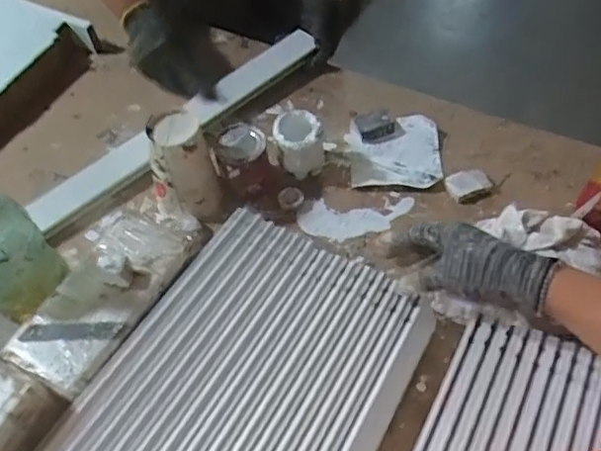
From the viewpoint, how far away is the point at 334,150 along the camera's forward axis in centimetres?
80.6

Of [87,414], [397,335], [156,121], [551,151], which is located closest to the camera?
[87,414]

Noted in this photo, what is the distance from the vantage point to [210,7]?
1.042 m

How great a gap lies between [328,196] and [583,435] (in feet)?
1.271

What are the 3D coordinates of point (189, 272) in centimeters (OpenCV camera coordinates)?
(-12.2, 5.1, 62.2)

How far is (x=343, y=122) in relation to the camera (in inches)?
33.38

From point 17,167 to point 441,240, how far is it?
609 mm

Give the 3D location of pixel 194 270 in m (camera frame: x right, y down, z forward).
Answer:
(-0.117, 0.049, 0.624)

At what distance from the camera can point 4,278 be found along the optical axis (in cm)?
55.4

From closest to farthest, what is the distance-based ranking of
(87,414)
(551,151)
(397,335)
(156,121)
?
1. (87,414)
2. (397,335)
3. (156,121)
4. (551,151)

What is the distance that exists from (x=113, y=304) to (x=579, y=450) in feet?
1.513

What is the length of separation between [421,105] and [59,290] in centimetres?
59.4

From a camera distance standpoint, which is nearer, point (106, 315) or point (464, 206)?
point (106, 315)

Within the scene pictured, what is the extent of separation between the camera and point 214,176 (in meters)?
0.696

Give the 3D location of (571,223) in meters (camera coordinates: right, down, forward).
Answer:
(0.302, -0.003, 0.633)

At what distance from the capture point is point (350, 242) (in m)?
0.703

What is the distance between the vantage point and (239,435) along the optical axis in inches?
21.67

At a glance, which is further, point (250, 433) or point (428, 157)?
point (428, 157)

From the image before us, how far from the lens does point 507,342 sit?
0.553 meters

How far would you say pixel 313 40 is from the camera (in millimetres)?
900

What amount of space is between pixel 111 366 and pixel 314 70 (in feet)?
1.729

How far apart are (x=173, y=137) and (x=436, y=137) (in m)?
0.369

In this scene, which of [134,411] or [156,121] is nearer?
[134,411]
